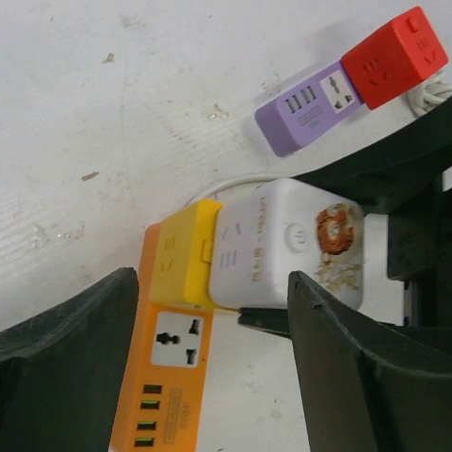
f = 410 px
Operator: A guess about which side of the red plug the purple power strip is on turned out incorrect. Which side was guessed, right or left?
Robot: Right.
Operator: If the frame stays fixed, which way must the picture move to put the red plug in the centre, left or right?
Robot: Left.
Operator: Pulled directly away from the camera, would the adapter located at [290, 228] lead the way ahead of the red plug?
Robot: No.
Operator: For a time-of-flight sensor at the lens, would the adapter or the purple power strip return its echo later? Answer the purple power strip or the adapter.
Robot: The purple power strip.
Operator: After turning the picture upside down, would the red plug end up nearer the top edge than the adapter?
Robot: No.
